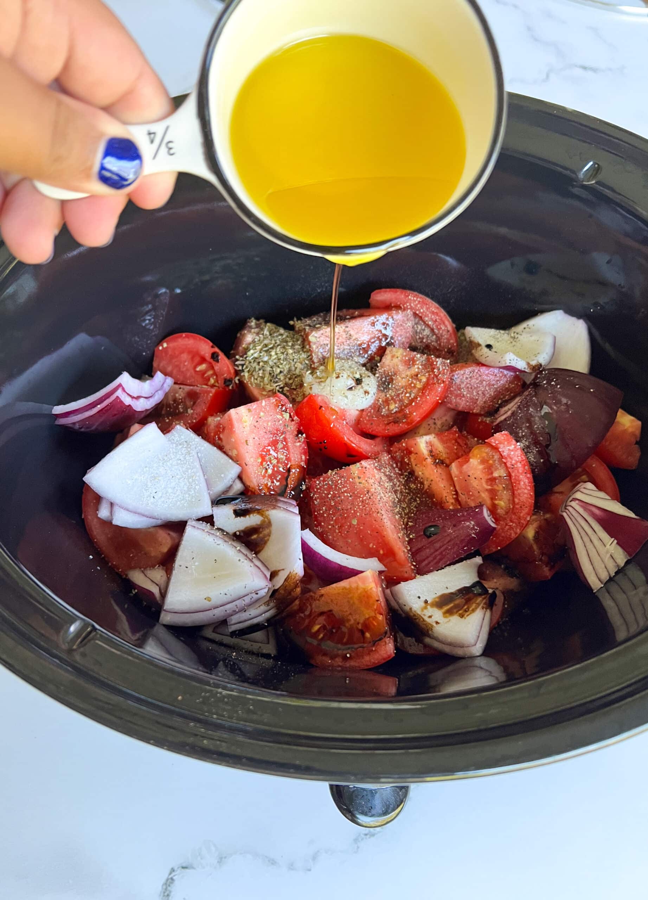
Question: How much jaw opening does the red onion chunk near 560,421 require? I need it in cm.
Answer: 4.4

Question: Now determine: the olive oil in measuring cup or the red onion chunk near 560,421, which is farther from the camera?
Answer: red onion chunk

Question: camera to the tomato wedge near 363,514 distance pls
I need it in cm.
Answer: 34.6

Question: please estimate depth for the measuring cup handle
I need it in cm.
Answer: 26.3

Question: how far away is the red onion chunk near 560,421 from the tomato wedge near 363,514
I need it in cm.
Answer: 8.7

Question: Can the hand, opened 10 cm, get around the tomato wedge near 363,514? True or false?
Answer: true

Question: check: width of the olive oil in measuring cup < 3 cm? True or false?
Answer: false

